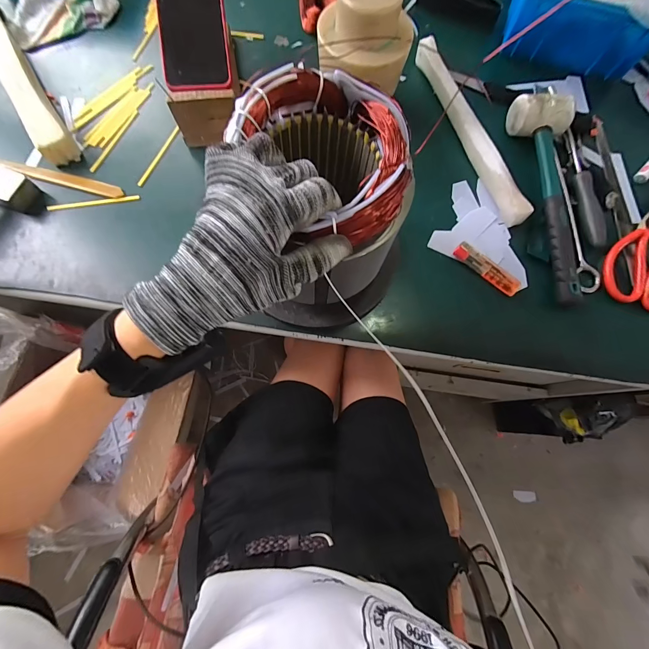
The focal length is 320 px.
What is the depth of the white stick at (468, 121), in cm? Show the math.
Edges: (418, 43), (523, 222)
Real size ≈ 27.8 cm
Apparent size = √((523 - 418)² + (222 - 43)²) = 208 px
Distance from the camera = focal length × real size / apparent size = 320 × 27.8 / 208 = 42.8 cm
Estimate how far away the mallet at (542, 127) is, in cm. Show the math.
Edges: (549, 91), (557, 303)
Real size ≈ 26.1 cm
Apparent size = √((557 - 549)² + (303 - 91)²) = 212 px
Distance from the camera = focal length × real size / apparent size = 320 × 26.1 / 212 = 39.4 cm
